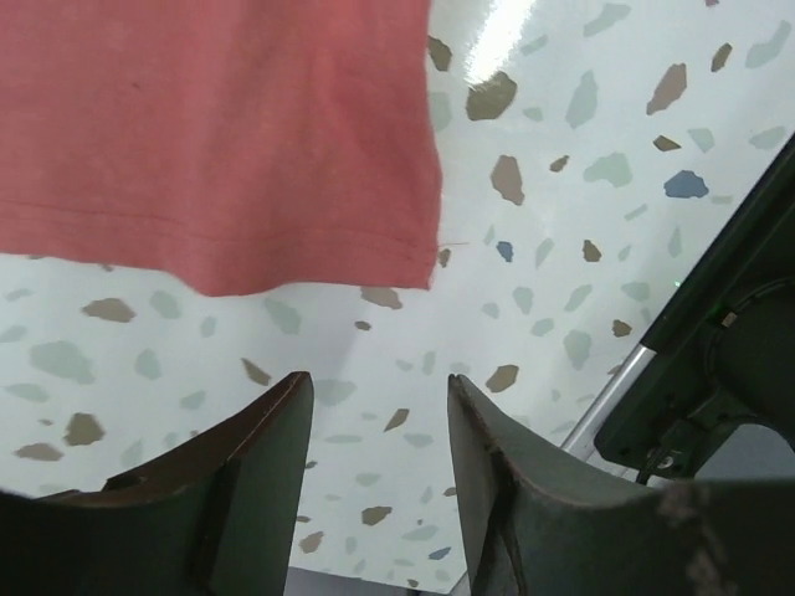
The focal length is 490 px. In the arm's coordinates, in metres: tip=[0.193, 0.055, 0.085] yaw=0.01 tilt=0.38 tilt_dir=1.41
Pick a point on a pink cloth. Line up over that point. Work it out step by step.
Pink cloth: pixel (232, 145)
Where the gripper would land: (373, 279)
Gap right in the image ≈ -0.053 m
Gap up in the image ≈ 0.059 m
Image right, in the arm's axes = (cos(yaw), sin(yaw)) = (cos(0.01), sin(0.01)) = (1.000, 0.010)
Image up, in the arm's axes = (-sin(yaw), cos(yaw)) = (-0.010, 1.000)
Move = gap right · image right + gap up · image up = -0.053 · (1.000, 0.010) + 0.059 · (-0.010, 1.000) = (-0.054, 0.058) m
New position = tip + move = (0.193, 0.055) + (-0.054, 0.058) = (0.139, 0.113) m
Length of the move = √((-0.054)² + 0.058²) = 0.079 m
Already lined up (within 0.02 m)? 0.079 ≥ 0.02, so no
